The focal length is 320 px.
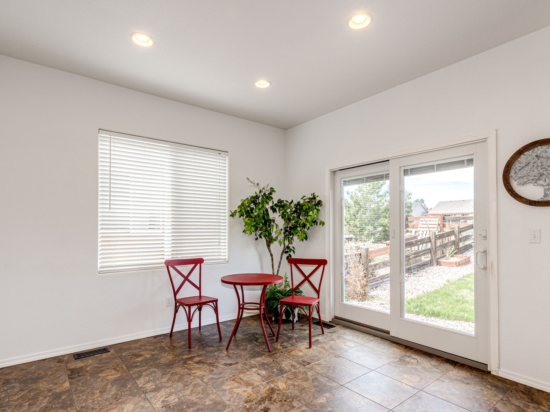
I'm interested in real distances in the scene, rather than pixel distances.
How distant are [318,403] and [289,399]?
21 cm

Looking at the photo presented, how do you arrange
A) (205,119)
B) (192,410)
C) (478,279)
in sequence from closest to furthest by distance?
(192,410) < (478,279) < (205,119)

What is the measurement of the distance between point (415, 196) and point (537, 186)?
3.32ft

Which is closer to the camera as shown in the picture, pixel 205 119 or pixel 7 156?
pixel 7 156

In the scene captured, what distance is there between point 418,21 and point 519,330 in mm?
2509

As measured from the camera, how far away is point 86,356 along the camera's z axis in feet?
9.68

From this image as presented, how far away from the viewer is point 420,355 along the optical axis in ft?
9.77

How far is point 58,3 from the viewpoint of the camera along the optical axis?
225 centimetres

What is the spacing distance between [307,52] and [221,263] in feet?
8.76

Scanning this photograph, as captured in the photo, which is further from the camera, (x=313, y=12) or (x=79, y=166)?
(x=79, y=166)

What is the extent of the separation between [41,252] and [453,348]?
155 inches

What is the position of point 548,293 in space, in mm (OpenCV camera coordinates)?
(2041, 659, 2359)

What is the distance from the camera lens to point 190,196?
401 centimetres

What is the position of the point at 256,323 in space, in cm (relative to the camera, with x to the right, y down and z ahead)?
(-24, 154, 407)

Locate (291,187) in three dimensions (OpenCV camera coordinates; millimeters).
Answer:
(251, -262, 4798)

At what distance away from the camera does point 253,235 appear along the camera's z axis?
450 centimetres

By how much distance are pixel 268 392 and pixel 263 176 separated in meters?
2.97

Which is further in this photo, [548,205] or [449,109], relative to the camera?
[449,109]

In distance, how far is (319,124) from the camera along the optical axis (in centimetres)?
442

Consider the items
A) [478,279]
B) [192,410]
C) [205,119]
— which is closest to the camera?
[192,410]

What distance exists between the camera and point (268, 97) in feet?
12.4

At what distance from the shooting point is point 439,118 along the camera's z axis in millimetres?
3092

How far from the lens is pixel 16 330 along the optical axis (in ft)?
9.16
